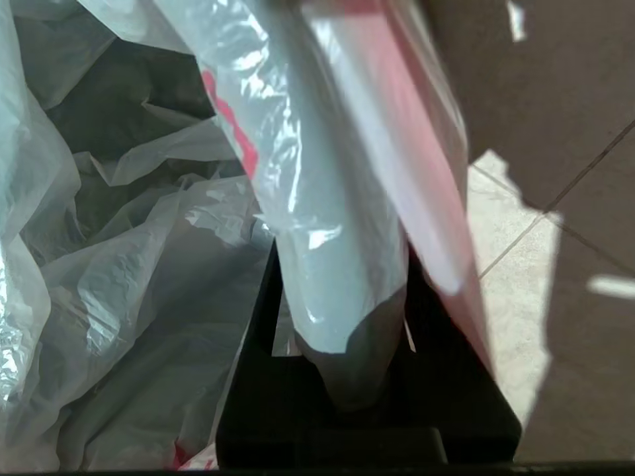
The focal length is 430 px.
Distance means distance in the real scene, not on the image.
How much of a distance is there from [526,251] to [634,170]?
8.8cm

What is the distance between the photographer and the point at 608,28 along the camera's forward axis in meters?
0.26

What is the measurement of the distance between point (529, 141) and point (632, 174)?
0.219 feet

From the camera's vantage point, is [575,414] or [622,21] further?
[575,414]

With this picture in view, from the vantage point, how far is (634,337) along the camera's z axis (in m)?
0.32

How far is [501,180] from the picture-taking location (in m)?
0.32

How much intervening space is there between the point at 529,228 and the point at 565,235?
0.03 metres

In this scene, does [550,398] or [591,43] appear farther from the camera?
[550,398]

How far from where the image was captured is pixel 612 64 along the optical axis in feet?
0.88

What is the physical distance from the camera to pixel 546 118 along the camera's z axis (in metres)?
0.29

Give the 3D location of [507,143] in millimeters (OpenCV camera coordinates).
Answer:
(137, -69, 310)

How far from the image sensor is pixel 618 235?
0.988 feet

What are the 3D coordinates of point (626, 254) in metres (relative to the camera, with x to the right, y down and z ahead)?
(0.216, 0.012, 0.302)

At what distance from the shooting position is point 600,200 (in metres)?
0.30

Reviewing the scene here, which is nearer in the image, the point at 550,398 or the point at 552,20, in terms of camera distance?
the point at 552,20

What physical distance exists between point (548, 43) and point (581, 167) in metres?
0.09

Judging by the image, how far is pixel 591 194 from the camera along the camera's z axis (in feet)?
0.99

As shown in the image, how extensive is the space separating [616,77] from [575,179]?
0.223ft

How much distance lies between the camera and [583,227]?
1.016 ft

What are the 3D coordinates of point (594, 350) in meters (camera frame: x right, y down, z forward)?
(0.215, 0.087, 0.335)

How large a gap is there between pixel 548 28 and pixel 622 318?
0.21 meters
